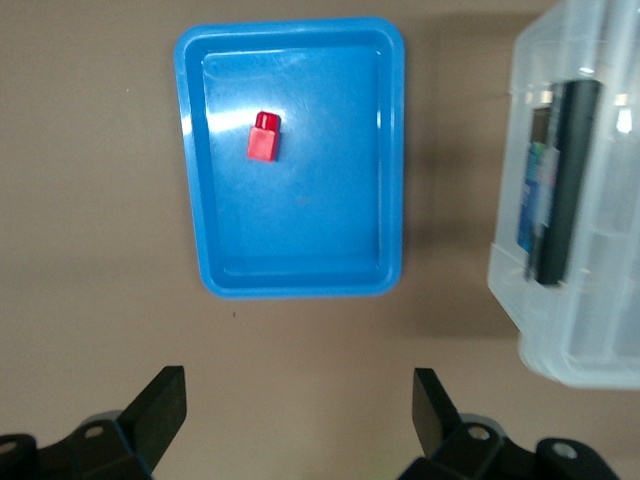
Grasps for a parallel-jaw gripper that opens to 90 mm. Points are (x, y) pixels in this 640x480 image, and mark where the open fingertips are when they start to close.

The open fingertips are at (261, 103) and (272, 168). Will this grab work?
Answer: Yes

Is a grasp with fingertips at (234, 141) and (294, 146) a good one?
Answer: Yes

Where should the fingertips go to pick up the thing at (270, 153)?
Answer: [[244, 131], [287, 141]]

